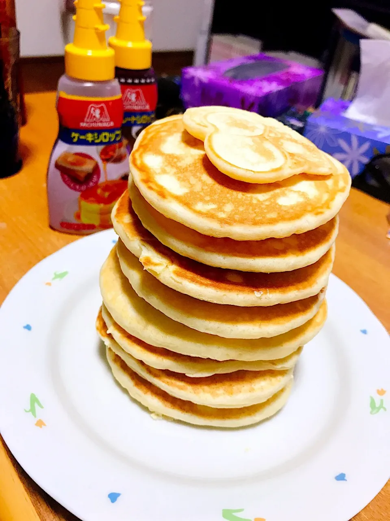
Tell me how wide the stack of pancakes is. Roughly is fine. 13 cm
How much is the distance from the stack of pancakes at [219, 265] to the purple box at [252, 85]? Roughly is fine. 41 cm
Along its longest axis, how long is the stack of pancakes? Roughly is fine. 19 cm
